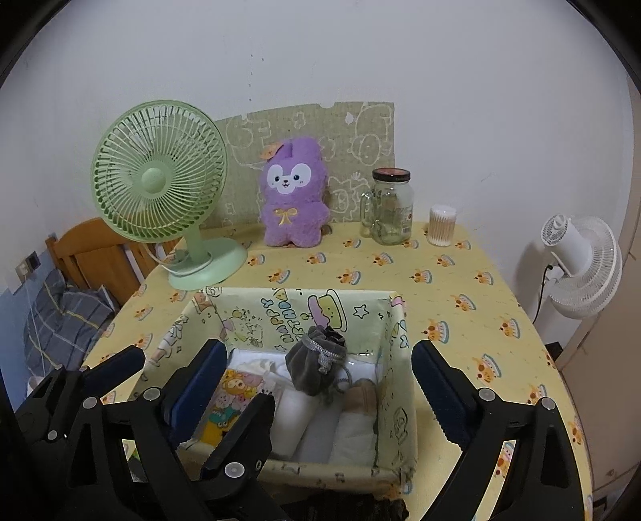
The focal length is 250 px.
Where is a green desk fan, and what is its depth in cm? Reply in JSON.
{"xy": [159, 167], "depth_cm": 24.7}
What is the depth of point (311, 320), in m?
0.226
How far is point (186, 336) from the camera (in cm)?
19.7
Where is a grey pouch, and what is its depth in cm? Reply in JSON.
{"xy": [315, 360], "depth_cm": 19.4}
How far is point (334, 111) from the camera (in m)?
0.428
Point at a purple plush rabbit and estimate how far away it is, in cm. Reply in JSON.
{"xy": [295, 212], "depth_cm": 45.0}
